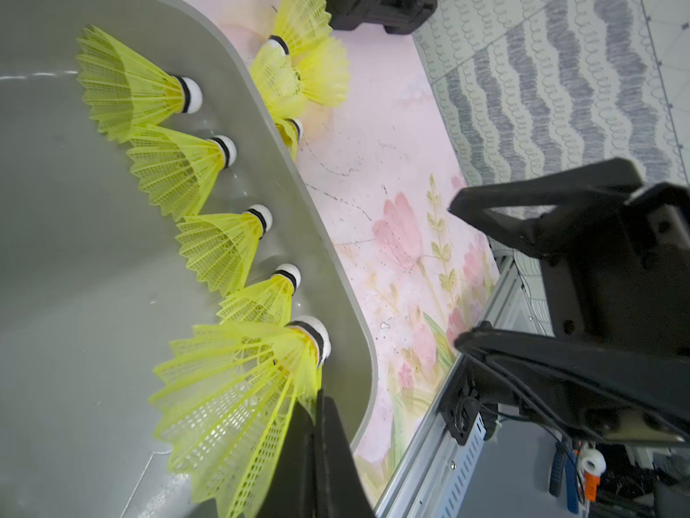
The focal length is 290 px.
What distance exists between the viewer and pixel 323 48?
307 mm

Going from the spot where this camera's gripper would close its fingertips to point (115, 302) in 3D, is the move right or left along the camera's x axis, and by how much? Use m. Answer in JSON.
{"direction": "left", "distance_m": 0.150}

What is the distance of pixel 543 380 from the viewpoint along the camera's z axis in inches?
5.82

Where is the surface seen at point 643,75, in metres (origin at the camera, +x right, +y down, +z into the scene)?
(0.424, -0.247, 0.463)

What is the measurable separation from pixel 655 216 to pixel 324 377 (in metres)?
0.25

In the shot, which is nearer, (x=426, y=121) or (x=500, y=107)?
(x=426, y=121)

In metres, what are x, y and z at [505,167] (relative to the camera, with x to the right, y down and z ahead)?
(0.318, -0.174, 0.622)

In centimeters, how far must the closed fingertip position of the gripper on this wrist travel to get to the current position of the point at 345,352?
19.2

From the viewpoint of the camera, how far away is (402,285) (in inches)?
16.34

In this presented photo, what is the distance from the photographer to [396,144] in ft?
1.49

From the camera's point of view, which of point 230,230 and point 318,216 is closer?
point 230,230

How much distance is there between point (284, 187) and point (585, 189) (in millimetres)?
192

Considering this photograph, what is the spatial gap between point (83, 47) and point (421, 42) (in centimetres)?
61.2

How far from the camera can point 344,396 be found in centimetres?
27.4

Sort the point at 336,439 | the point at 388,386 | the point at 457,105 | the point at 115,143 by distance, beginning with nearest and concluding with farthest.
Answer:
the point at 336,439 < the point at 115,143 < the point at 388,386 < the point at 457,105

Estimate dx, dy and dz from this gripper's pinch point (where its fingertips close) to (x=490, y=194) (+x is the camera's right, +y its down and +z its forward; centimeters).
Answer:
(8.6, -8.1, 6.6)

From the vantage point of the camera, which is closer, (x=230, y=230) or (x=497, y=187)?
(x=497, y=187)

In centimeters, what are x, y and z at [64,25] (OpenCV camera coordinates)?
(-17.2, -13.4, 15.6)

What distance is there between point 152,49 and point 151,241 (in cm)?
13.3

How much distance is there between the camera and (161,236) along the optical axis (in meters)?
0.21

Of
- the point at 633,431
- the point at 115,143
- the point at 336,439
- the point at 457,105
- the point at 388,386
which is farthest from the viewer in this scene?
the point at 457,105

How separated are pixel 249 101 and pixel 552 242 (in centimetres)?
22.9

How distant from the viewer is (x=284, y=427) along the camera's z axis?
0.11m

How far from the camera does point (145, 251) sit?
20.3cm

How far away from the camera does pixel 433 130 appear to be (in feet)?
1.76

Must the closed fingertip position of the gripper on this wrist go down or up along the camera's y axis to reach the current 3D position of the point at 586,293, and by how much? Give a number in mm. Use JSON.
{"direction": "up", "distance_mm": 31}
